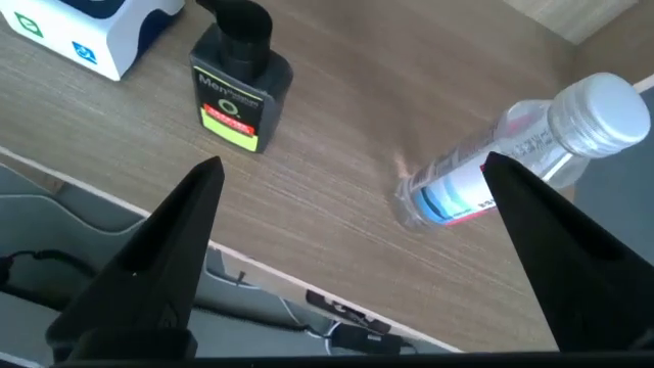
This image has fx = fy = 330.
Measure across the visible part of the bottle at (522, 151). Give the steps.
Real size ~ 19.5 cm
Opposite edges: (395, 199), (645, 106)
Size in pixels = sqrt((645 - 395)**2 + (199 - 106)**2) = 267 px
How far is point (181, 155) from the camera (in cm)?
29.9
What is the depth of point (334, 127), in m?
0.356
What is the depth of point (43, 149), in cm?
26.7
